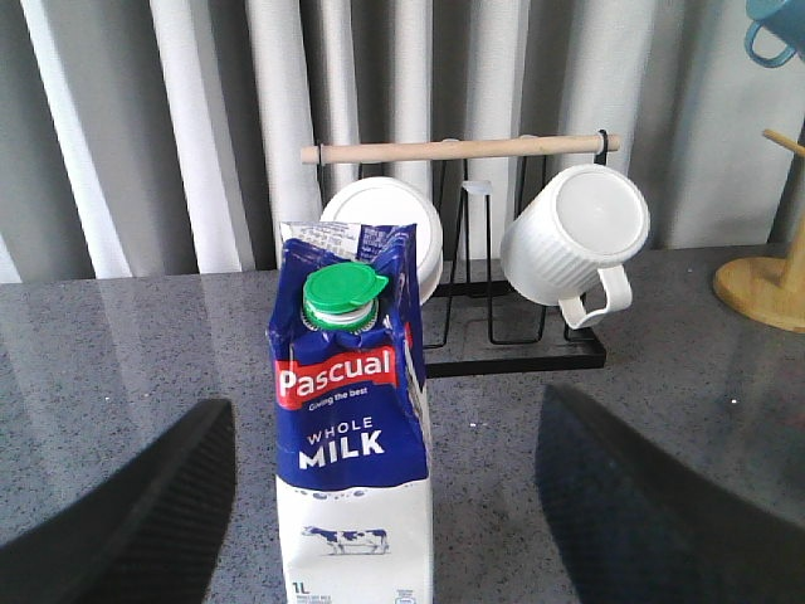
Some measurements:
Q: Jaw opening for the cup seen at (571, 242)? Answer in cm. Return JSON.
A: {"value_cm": 11.2}
